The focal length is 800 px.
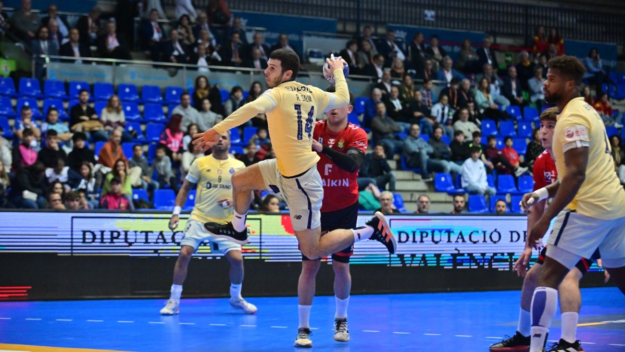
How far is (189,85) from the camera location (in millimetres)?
18125

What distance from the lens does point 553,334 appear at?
8.09m

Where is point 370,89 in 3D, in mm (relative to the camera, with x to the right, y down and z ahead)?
(1428, -2145, 19953)

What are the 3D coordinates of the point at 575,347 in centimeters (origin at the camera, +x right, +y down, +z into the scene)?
(194, 126, 593)

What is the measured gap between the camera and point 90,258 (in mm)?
11516

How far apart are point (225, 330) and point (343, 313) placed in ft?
4.68

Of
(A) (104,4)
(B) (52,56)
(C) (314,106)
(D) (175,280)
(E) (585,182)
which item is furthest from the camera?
(A) (104,4)

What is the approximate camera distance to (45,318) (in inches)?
364

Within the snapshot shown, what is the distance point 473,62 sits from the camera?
22.4m

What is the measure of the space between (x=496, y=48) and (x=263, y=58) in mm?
9051

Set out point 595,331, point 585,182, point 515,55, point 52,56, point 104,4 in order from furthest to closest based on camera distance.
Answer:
point 515,55
point 104,4
point 52,56
point 595,331
point 585,182

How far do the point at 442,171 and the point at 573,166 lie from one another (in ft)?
40.2

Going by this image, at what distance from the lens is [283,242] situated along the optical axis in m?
12.5

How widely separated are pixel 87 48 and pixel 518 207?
9.74m

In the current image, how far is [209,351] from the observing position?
7.07 meters

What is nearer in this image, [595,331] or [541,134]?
[541,134]

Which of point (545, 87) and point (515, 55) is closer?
point (545, 87)

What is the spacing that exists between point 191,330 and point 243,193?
190 centimetres

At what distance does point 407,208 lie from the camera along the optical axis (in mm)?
17016

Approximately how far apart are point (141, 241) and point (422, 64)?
11515 millimetres

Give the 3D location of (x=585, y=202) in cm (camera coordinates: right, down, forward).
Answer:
(189, 18, 558)

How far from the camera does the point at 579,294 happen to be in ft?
20.6

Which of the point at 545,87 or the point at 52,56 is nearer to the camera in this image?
the point at 545,87
